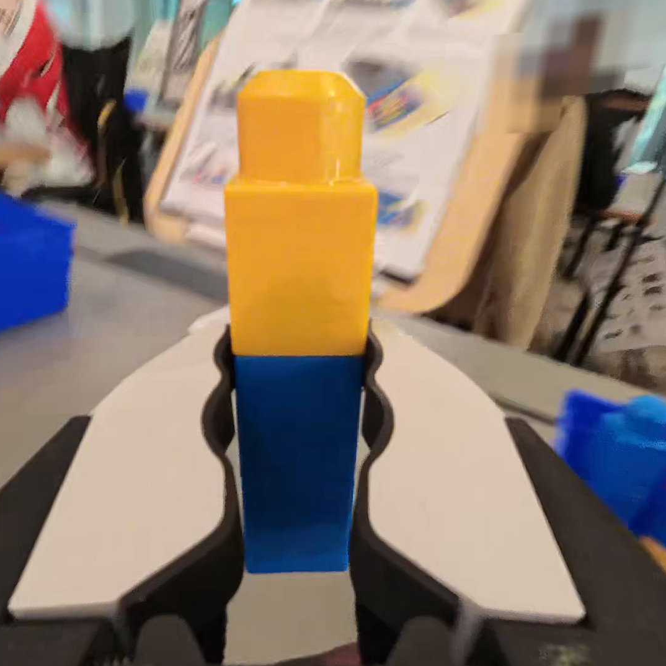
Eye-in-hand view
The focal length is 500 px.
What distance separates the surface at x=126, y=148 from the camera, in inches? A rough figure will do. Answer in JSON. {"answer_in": 61}
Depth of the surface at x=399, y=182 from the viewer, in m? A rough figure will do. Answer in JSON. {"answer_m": 0.47}
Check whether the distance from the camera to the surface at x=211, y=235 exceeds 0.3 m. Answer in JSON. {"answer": true}
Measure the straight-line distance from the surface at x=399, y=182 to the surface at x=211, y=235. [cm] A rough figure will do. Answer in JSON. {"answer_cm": 18}
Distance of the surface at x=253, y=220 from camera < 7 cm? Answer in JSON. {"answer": false}
